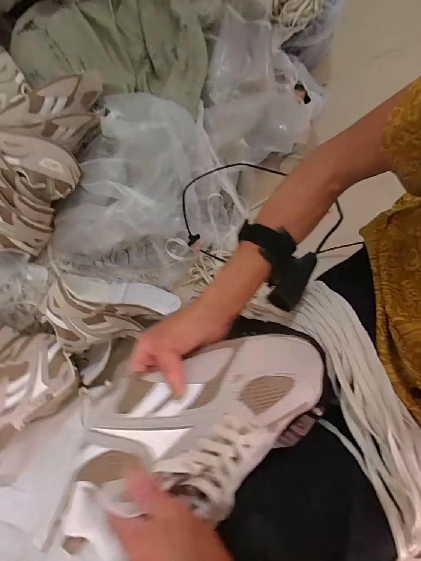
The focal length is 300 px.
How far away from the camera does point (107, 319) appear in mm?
566

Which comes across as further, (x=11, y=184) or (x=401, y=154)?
(x=11, y=184)

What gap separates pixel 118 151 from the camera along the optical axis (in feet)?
2.09

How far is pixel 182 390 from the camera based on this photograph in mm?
269

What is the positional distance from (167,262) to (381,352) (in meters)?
0.48

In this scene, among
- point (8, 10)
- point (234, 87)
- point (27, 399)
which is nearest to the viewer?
point (27, 399)

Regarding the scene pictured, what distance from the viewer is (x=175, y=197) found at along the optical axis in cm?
67.8

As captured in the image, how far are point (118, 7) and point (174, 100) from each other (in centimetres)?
28.4

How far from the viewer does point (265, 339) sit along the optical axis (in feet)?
0.95

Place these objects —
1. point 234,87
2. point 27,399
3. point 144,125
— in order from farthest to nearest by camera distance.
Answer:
point 234,87 > point 144,125 > point 27,399

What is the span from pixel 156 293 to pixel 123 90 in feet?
1.55

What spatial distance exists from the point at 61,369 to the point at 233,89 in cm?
69.5

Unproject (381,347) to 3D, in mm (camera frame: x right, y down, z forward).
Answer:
(186, 76, 337)

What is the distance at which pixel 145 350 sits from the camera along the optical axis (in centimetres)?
29.6

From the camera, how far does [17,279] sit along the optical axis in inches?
24.61

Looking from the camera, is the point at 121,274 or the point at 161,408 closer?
the point at 161,408

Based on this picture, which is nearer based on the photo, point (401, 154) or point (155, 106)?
point (401, 154)

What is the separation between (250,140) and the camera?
68.0 cm

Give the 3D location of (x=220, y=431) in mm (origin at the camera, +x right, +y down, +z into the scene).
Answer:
(7, 135, 262)

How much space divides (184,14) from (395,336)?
803 mm

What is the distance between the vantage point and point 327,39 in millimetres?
762

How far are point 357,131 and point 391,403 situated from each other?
0.28 meters

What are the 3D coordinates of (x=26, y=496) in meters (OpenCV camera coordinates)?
(-0.352, 0.412, 0.539)
